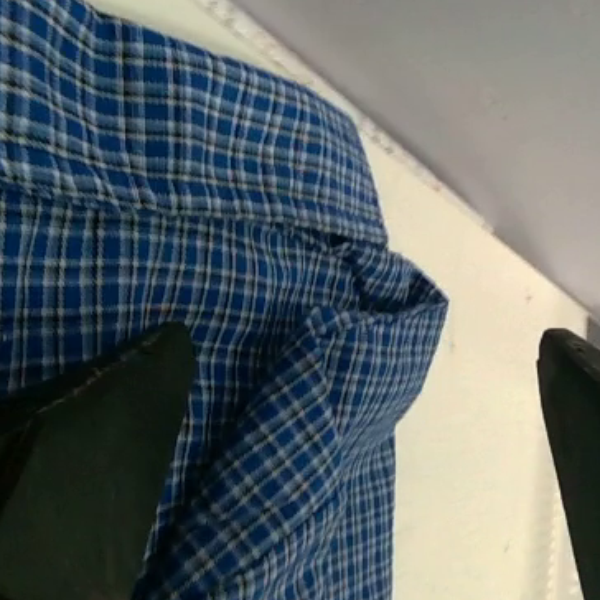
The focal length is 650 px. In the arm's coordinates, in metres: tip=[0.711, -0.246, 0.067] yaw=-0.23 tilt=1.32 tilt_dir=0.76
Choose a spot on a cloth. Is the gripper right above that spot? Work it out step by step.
Cloth: at (363, 345)
Spot straight below the gripper: (257, 338)
Error right in the picture ≈ 0.022 m
Error up in the picture ≈ -0.002 m
Picture right, in the arm's axes = (cos(yaw), sin(yaw)) = (cos(-0.23), sin(-0.23)) = (0.974, -0.228)
Picture up, in the arm's axes = (-sin(yaw), cos(yaw)) = (0.228, 0.974)
Move = error right × picture right + error up × picture up = 0.022 × (0.974, -0.228) + (-0.002) × (0.228, 0.974) = (0.021, -0.007) m
Goal = tip + move = (0.711, -0.246) + (0.021, -0.007) = (0.732, -0.253) m
Length of the move = √(0.021² + (-0.007)²) = 0.022 m
Lined up (within 0.02 m)? 0.022 ≥ 0.02, so no
